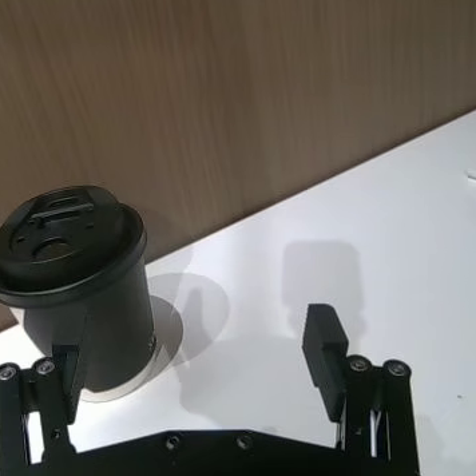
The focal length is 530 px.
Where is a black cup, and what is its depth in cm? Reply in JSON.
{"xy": [64, 261], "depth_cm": 25.6}
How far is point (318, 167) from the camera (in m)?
0.47
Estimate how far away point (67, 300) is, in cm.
25.3
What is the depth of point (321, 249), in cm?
39.2
